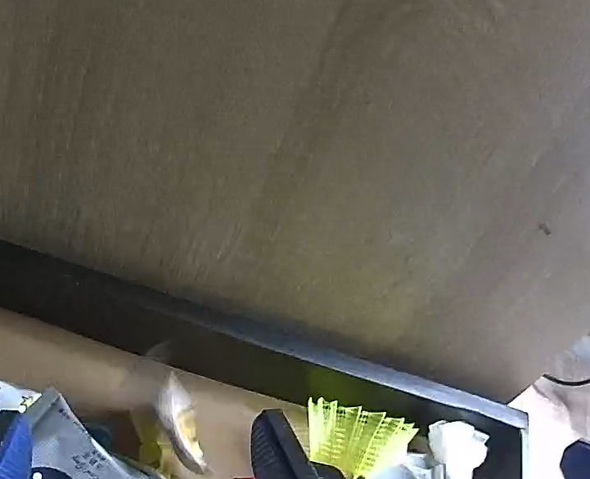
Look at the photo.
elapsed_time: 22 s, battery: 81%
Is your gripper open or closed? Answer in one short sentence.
I can't tell for certain, because my gripper isn't clearly shown in this view.
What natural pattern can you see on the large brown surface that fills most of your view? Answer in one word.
Grain
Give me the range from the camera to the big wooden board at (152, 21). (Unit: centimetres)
16 centimetres
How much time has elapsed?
22 seconds have elapsed.
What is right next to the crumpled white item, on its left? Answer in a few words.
A bright yellow-green ribbed object
